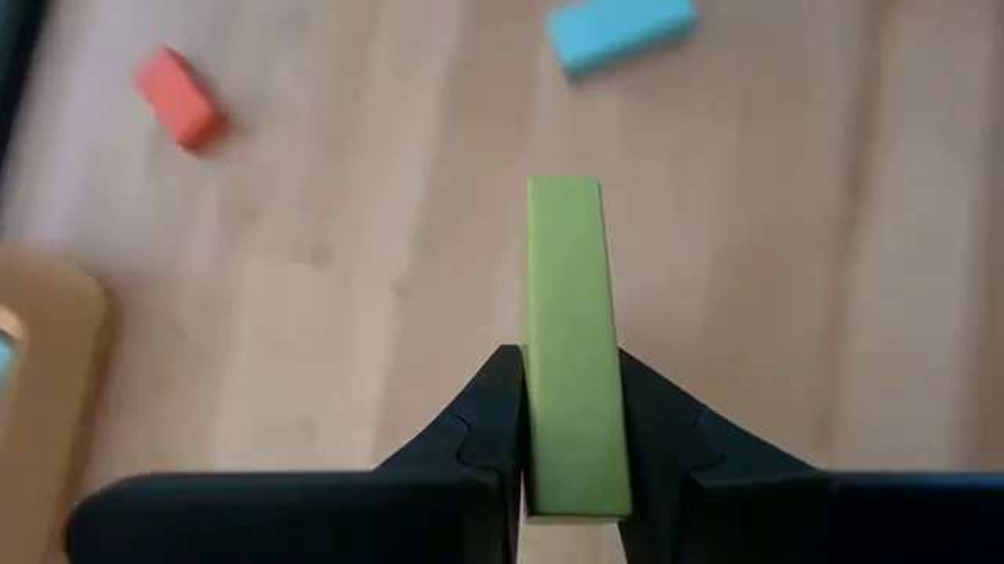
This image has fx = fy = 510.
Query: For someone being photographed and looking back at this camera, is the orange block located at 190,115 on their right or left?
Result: Right.
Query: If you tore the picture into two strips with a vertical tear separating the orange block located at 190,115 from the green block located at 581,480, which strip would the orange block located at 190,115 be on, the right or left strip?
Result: Left.
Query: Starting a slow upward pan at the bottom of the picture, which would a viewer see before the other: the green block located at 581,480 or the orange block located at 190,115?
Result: The green block.
